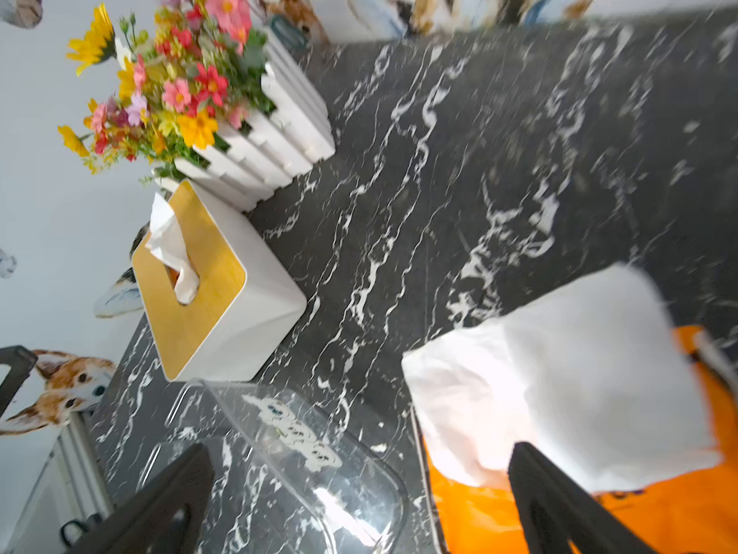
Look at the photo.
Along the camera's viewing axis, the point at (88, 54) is 32.2 cm out.
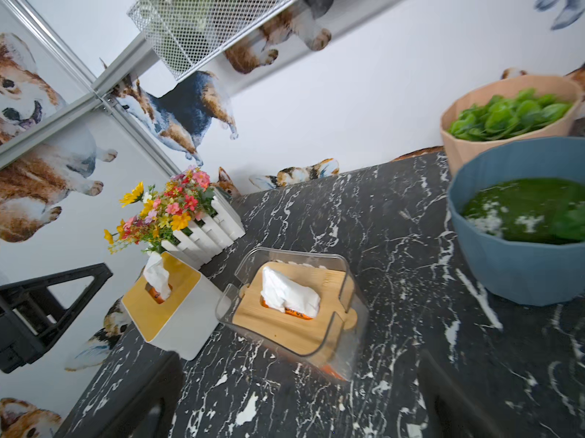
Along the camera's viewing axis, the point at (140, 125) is 79.9 cm out.
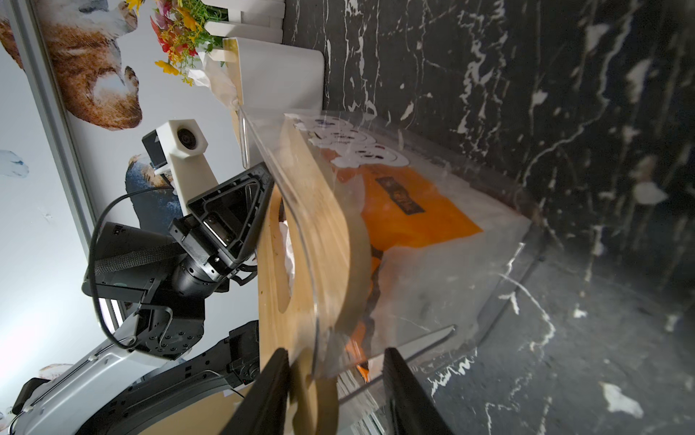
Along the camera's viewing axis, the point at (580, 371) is 10.3 cm out.
